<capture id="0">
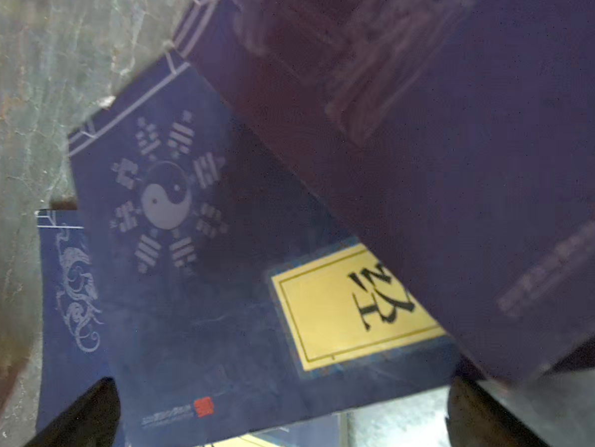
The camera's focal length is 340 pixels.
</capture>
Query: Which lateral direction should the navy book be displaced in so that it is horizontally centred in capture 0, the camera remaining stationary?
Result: left
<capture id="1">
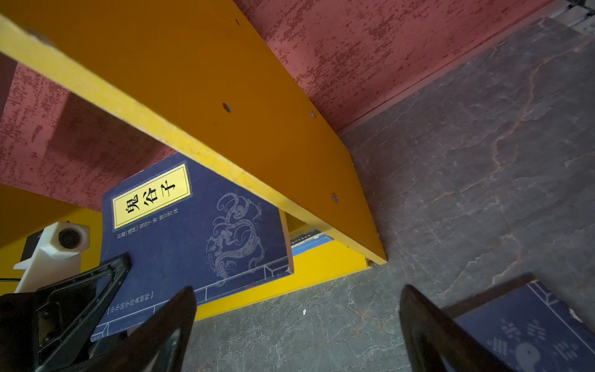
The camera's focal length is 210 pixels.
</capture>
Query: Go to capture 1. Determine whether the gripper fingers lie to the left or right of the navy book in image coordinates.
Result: right
